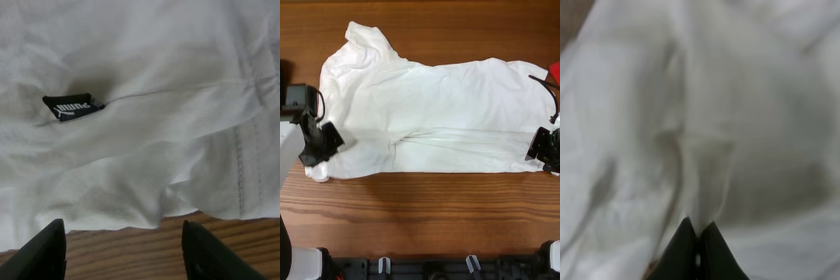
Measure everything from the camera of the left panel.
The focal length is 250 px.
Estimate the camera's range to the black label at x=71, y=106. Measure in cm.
I'd estimate 10.0 cm.

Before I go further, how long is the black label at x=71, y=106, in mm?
It comes to about 22 mm.

